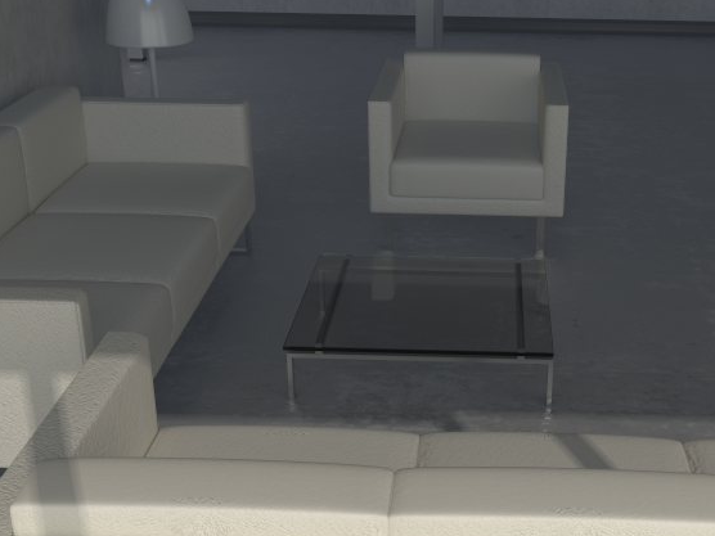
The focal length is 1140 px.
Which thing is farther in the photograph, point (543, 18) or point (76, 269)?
point (543, 18)

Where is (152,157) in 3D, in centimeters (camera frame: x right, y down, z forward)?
(-76, -41, 436)

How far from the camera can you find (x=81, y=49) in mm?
4966

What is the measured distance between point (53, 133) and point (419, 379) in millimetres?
1557

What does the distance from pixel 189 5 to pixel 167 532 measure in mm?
7686

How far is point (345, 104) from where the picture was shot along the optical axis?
263 inches

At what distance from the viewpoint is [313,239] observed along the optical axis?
15.1ft

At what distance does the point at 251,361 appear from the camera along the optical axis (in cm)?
362

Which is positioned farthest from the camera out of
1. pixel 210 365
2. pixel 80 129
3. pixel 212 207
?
pixel 80 129

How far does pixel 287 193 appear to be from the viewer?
517 cm

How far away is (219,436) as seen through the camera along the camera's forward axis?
2.45m

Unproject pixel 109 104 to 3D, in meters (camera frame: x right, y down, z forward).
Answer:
(-0.90, -0.60, 4.30)

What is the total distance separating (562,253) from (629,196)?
0.82 m

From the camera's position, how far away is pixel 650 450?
2.34 m

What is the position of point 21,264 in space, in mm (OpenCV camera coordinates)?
(-964, -9, 3403)

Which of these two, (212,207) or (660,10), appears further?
(660,10)

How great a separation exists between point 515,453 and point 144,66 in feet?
19.2

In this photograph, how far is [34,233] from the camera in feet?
11.9

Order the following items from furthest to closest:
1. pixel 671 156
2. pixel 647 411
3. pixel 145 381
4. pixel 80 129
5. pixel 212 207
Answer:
1. pixel 671 156
2. pixel 80 129
3. pixel 212 207
4. pixel 647 411
5. pixel 145 381

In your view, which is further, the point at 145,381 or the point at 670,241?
the point at 670,241

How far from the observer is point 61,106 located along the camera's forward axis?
4.09m

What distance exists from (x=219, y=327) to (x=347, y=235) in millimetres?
951

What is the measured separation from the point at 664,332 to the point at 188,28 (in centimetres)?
228
